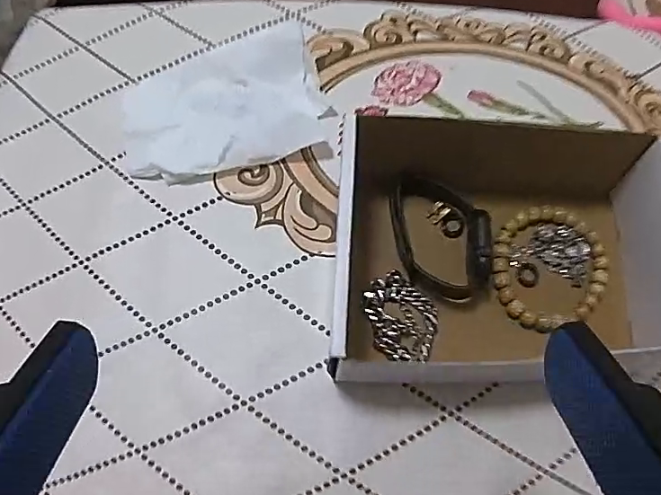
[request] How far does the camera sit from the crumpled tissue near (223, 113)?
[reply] 34.6 centimeters
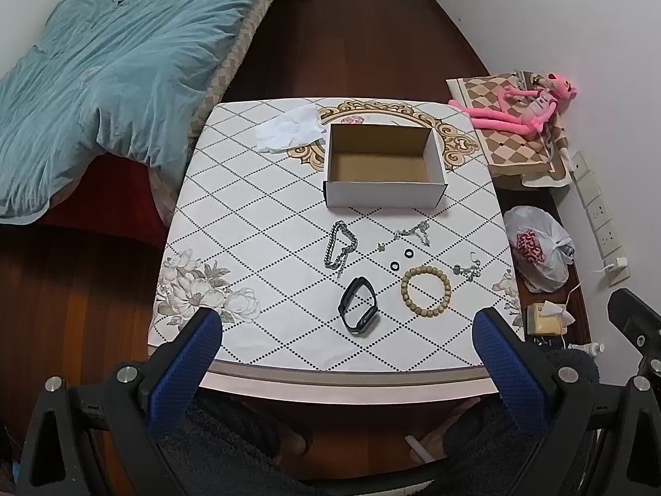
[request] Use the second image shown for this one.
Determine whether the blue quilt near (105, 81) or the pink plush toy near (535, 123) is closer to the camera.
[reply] The blue quilt
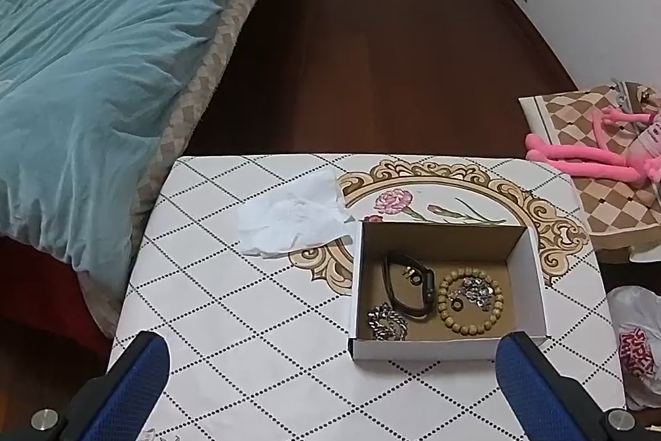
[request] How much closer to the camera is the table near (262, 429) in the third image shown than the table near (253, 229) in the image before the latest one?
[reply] 12.2 centimeters
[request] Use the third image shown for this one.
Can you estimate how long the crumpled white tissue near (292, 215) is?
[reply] 13.3 centimeters
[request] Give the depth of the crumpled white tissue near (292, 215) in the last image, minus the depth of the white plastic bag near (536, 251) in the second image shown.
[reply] -26.6 centimeters
